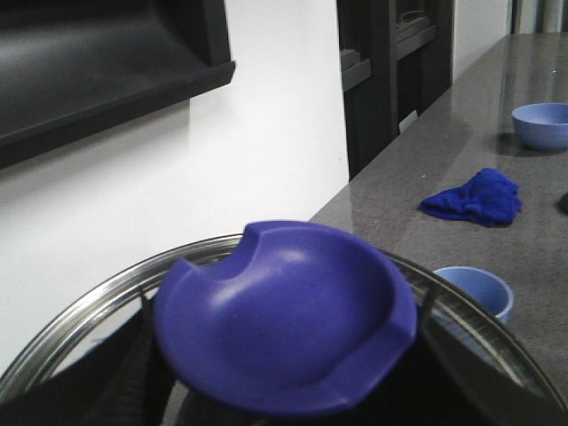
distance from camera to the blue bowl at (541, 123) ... 86.3 cm
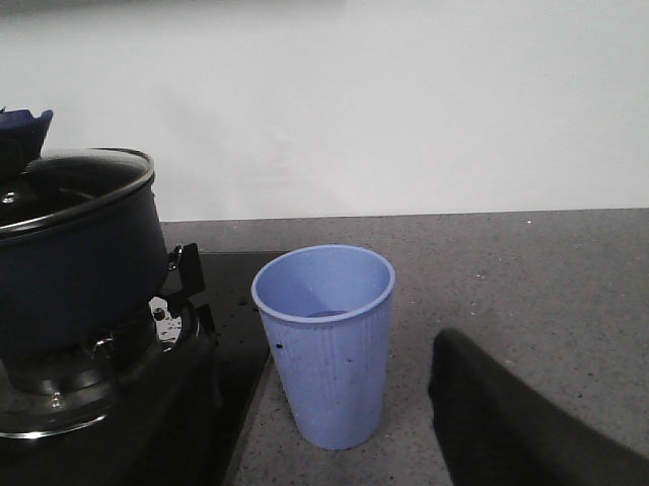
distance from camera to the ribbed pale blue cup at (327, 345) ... 25.8 cm
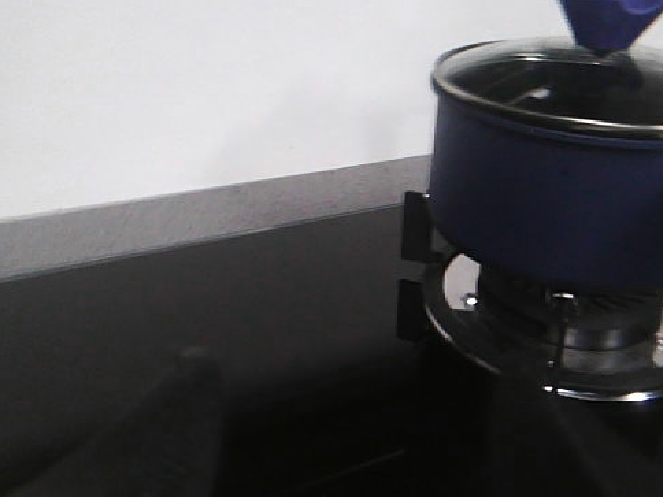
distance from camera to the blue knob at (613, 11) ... 31.0 cm
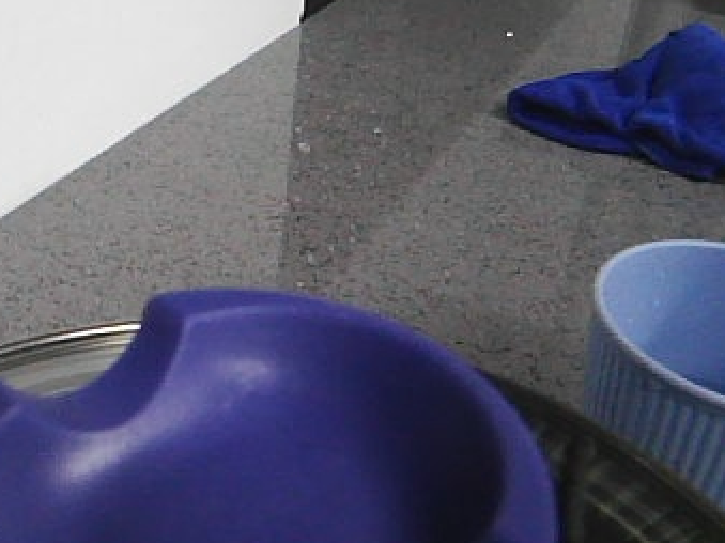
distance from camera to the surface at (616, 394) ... 30.8 cm
